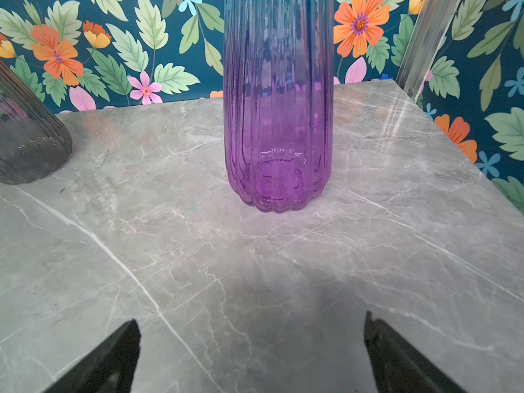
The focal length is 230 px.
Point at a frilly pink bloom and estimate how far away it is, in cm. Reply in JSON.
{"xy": [144, 91], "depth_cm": 40.8}
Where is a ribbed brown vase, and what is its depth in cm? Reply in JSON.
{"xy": [11, 136], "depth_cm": 26.4}
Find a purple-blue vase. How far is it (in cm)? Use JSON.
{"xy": [279, 33], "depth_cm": 14.3}
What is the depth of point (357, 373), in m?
0.150
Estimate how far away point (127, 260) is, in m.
0.217
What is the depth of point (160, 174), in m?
0.292
